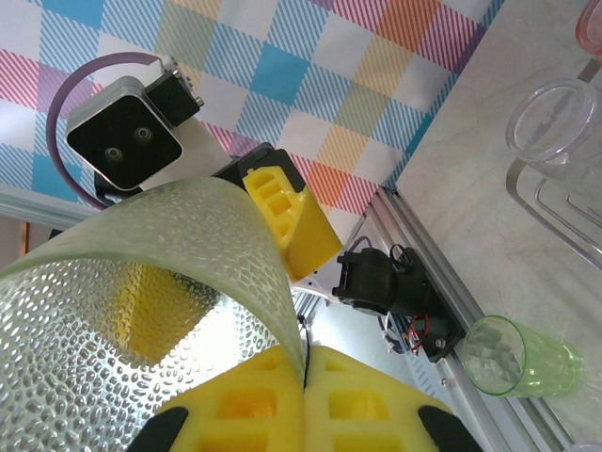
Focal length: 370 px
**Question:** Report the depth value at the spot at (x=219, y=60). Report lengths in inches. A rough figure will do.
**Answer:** 26 in

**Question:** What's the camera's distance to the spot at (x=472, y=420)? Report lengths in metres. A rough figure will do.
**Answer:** 0.44 m

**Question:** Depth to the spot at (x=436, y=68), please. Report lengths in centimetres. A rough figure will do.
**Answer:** 70 cm

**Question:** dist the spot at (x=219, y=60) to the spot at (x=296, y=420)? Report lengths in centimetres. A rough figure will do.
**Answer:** 69 cm

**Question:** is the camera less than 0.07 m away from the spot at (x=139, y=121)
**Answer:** no

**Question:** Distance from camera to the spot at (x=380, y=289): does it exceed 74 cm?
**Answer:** no

